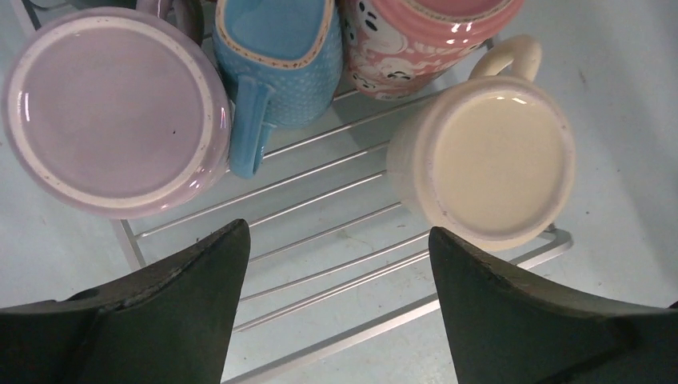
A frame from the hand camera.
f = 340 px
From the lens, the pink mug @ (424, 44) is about 16.1 centimetres away.
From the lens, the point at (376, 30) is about 17.1 centimetres away.
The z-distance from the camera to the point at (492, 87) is 18.9 centimetres.
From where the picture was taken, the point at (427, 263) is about 33.2 centimetres away.
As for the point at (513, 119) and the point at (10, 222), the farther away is the point at (10, 222).
